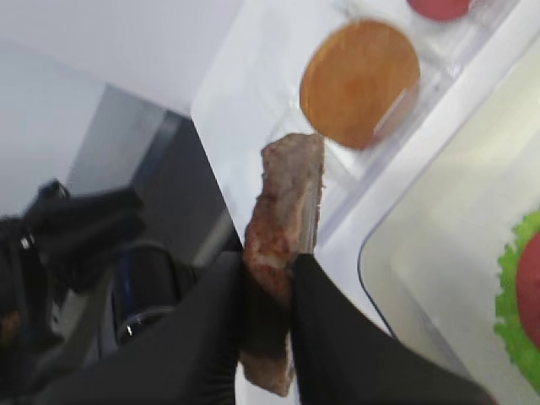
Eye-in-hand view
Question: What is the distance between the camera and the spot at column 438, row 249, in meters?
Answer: It's 0.290 meters away.

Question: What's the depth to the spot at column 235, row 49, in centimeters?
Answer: About 66.2 centimeters.

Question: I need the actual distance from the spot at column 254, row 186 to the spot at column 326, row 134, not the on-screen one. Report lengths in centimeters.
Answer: approx 20.5 centimeters

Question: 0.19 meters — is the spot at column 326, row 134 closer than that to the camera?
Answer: No.

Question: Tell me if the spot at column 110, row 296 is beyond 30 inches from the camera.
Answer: No.

